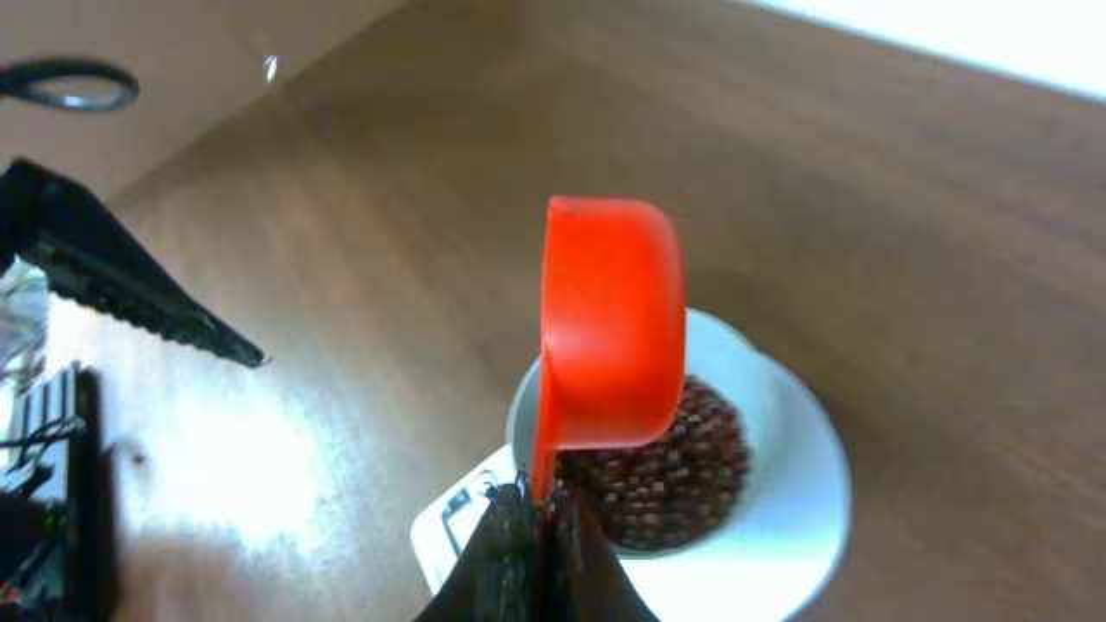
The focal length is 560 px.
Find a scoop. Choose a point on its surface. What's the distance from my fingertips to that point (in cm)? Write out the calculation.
Where the fingertips would meet: at (547, 515), depth ≈ 9.5 cm
Scoop: at (612, 279), depth ≈ 10.5 cm
Forward = object depth - fingertip depth = 10.5 - 9.5 = 1.0 cm
Right of the fingertips ≈ 1.2 cm
Down from the fingertips ≈ -4.1 cm
Distance = √(forward² + right² + down²) = √(1.0² + 1.2² + (-4.1)²) = 4.4 cm
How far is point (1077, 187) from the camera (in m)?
0.34
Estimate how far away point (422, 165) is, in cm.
57.7
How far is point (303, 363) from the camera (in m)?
0.46
